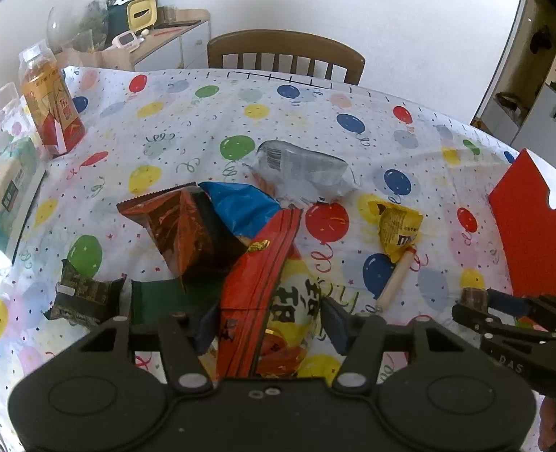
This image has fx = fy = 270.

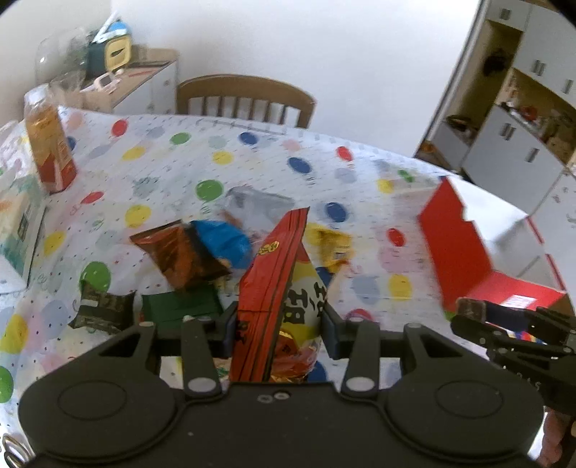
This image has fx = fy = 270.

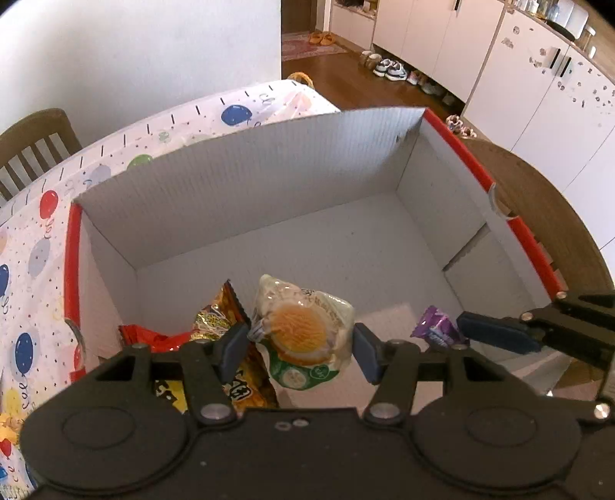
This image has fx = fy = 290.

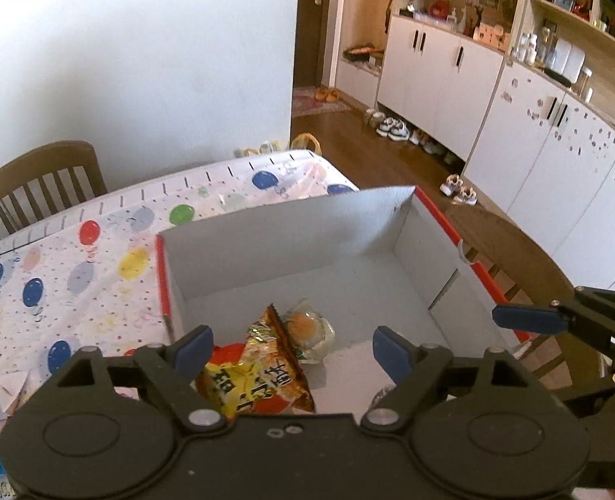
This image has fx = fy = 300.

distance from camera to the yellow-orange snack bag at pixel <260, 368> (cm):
22.3
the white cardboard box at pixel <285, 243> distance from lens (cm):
31.4
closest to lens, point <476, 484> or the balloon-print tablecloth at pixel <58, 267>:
point <476, 484>
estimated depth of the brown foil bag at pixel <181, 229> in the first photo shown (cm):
18.0
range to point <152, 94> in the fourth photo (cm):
84.8
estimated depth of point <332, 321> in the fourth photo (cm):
31.8
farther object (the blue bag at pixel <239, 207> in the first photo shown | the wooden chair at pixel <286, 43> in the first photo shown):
wooden chair
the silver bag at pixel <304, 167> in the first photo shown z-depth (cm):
26.9
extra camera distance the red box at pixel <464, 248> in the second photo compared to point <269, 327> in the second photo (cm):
20.9
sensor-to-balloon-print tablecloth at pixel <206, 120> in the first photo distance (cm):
35.2
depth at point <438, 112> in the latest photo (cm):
176.3
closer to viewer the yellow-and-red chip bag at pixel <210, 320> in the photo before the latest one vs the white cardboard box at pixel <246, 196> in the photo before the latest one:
yellow-and-red chip bag
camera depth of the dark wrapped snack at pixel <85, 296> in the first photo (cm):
16.3
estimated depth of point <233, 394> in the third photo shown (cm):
14.6
